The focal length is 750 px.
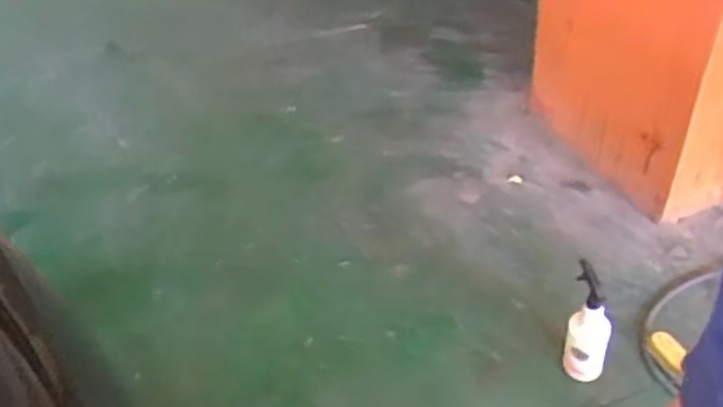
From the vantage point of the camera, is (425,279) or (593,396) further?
(425,279)

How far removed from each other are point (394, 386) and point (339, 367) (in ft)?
0.46

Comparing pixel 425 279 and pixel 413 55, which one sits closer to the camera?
pixel 425 279

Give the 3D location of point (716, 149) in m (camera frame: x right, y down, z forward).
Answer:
(0.904, -0.138, 1.908)

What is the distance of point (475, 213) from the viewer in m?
2.01

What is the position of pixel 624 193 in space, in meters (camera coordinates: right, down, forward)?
(0.701, -0.027, 1.997)

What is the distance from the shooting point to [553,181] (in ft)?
6.37

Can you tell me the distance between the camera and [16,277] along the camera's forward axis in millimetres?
919

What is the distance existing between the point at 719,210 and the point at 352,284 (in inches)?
38.86

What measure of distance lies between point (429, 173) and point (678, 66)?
0.70 meters

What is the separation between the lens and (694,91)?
183.7 cm

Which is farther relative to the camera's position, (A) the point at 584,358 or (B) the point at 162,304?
(B) the point at 162,304

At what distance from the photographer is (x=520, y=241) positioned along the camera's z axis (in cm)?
188.2

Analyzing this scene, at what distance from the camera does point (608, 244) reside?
1885 mm

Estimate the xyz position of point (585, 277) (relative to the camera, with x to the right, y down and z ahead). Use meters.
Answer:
(0.461, 0.153, 1.544)

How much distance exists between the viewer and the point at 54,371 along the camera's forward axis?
3.137 feet

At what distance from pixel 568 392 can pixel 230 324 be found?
881mm

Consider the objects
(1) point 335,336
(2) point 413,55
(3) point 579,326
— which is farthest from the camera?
(2) point 413,55

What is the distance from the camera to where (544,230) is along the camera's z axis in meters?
1.89

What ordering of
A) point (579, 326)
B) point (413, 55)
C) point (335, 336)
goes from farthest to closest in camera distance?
1. point (413, 55)
2. point (335, 336)
3. point (579, 326)

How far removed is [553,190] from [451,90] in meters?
0.56

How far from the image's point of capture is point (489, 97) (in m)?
2.35

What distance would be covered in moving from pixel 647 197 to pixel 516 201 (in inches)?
13.78
